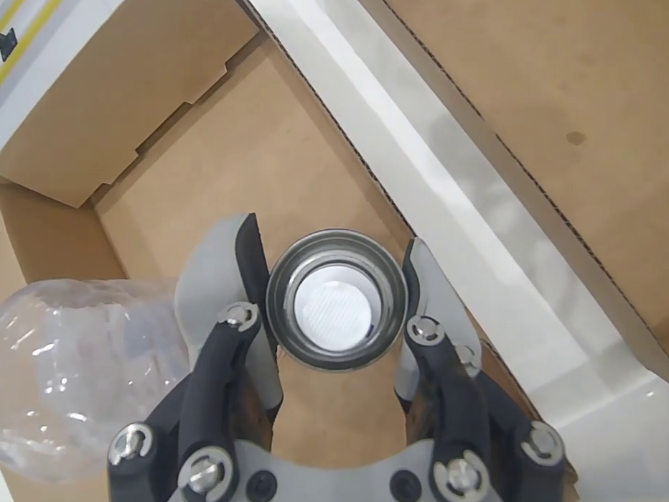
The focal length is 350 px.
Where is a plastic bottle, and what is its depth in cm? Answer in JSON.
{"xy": [70, 362], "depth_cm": 9.6}
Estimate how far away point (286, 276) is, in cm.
11.2
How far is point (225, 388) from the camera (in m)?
0.08
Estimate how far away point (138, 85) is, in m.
0.22
